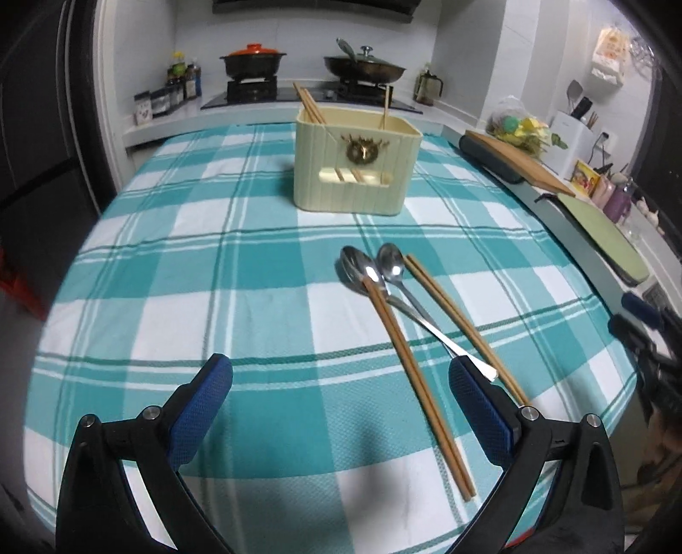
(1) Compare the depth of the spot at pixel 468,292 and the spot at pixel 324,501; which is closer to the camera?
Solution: the spot at pixel 324,501
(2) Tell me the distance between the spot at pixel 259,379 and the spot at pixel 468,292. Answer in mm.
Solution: 243 millimeters
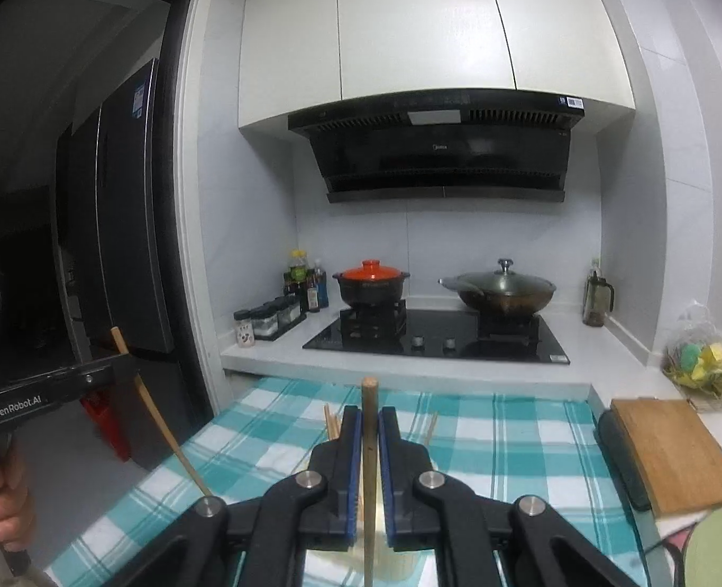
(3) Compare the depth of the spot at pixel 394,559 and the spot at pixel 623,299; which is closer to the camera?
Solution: the spot at pixel 394,559
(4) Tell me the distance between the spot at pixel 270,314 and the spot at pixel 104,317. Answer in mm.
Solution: 825 millimeters
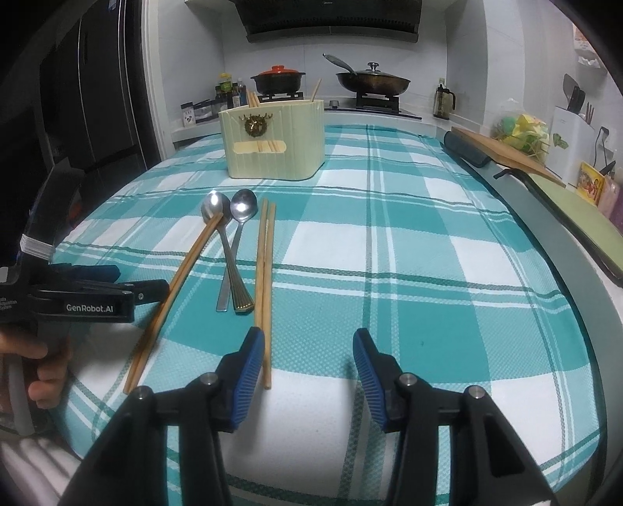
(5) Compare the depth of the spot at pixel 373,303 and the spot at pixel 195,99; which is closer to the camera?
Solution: the spot at pixel 373,303
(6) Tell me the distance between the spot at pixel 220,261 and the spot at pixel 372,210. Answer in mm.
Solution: 189 millimeters
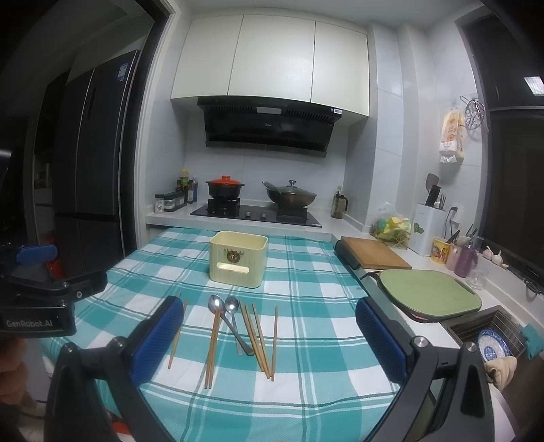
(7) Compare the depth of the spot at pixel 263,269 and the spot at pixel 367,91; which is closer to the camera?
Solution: the spot at pixel 263,269
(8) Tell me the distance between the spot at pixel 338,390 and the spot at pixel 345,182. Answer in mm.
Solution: 1465 millimeters
